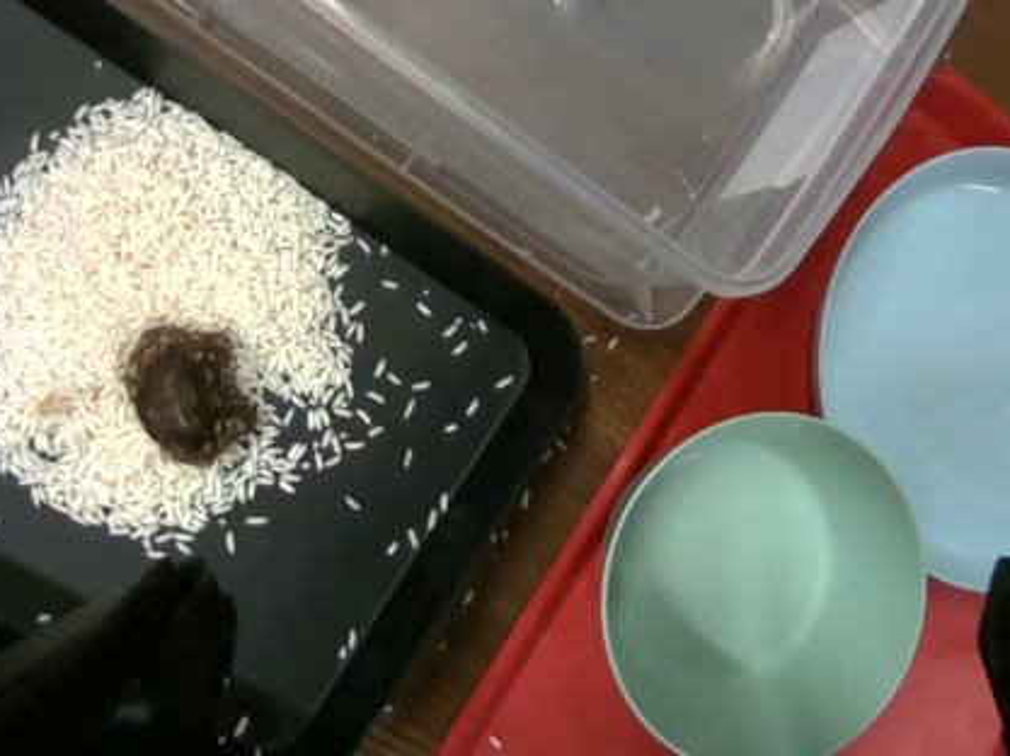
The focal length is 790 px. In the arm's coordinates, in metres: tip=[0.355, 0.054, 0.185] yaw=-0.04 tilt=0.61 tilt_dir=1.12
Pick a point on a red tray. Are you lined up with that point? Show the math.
Red tray: at (548, 706)
Where the gripper would land if it went straight down: (459, 464)
Gap right in the image ~ 0.034 m
Gap up in the image ~ -0.088 m
Image right, in the arm's axes = (cos(yaw), sin(yaw)) = (cos(-0.04), sin(-0.04)) = (0.999, -0.040)
Image up, in the arm's axes = (-sin(yaw), cos(yaw)) = (0.040, 0.999)
Move = gap right * image right + gap up * image up = 0.034 * (0.999, -0.040) + (-0.088) * (0.040, 0.999) = (0.030, -0.089) m
Target = tip + move = (0.355, 0.054) + (0.030, -0.089) = (0.385, -0.035) m
Distance to move = sqrt(0.030**2 + (-0.089)**2) = 0.094 m
Lined up (within 0.02 m)? 0.094 >= 0.02, so no
